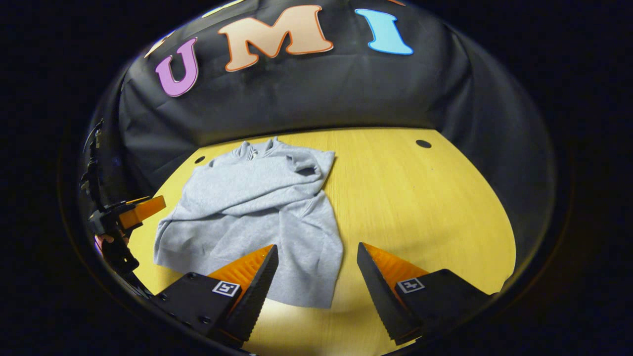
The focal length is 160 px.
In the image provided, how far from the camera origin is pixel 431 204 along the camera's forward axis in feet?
0.816

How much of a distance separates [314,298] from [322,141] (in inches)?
18.29

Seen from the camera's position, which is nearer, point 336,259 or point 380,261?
point 380,261

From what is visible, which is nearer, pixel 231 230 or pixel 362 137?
pixel 231 230

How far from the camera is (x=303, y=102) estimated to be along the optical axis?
0.478 meters

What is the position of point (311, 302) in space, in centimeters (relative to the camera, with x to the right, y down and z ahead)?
(-0.7, 18.0, 15.2)

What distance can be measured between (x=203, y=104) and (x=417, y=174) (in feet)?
2.547

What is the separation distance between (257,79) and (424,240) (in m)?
0.671

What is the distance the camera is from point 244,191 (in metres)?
0.295

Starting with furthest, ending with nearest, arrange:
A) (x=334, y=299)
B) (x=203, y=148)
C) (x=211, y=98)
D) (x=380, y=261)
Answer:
(x=203, y=148)
(x=211, y=98)
(x=334, y=299)
(x=380, y=261)

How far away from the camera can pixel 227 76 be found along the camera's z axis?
37.7cm

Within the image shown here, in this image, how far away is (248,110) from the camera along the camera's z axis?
1.622 ft

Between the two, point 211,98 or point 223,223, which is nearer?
point 223,223

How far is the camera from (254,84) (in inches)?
16.64

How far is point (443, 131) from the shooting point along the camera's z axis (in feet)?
1.627

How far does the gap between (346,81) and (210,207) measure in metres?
0.561

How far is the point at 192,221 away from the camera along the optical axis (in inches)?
11.02

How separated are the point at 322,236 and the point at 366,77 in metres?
0.542

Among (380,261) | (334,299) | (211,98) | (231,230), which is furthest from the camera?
(211,98)

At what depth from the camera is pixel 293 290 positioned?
168mm

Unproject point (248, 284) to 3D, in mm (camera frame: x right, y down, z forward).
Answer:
(-43, 72, 72)

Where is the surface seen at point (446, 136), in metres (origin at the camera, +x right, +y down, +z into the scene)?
(0.579, -0.232, 0.501)

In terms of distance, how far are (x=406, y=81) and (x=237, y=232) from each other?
69.8 cm
